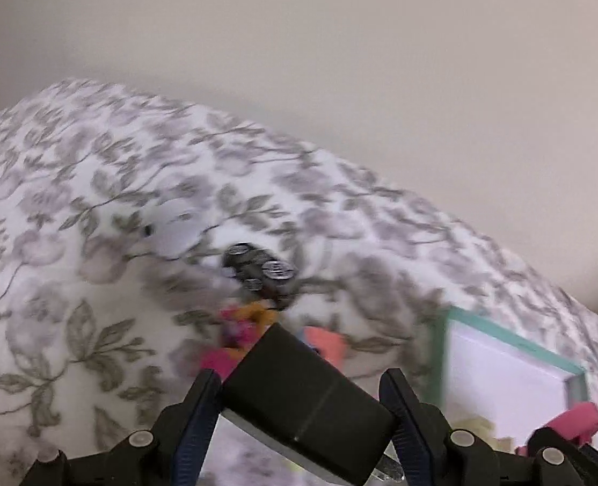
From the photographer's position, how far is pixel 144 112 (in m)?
0.441

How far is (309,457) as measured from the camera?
7.5cm

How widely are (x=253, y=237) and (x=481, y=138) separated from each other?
32.7cm

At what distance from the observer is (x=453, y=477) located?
5.6cm

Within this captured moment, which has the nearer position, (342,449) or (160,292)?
(342,449)

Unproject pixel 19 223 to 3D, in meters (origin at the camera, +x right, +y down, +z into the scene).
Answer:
(-0.291, -0.034, 0.254)

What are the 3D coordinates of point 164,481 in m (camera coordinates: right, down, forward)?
(-0.031, 0.053, 0.056)

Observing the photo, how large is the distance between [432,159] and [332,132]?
0.484ft

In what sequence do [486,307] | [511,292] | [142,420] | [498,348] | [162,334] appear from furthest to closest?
[511,292], [486,307], [498,348], [162,334], [142,420]

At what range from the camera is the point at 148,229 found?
288 mm

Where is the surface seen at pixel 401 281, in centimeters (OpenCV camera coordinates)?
(10.3, 3.7, 31.6)

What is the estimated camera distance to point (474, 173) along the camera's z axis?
40.9 centimetres

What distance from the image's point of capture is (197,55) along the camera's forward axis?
18.22 inches

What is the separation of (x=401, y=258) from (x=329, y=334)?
14.8 cm

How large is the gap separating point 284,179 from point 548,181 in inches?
14.46

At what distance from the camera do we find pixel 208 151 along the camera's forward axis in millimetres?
396

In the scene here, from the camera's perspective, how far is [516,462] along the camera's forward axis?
5.7 cm

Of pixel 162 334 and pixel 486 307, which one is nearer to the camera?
pixel 162 334

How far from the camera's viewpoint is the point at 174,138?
1.317 feet

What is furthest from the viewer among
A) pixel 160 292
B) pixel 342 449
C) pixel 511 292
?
pixel 511 292

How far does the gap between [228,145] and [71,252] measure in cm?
23.9

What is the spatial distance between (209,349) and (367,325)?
0.134 meters

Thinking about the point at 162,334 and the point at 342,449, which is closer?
the point at 342,449
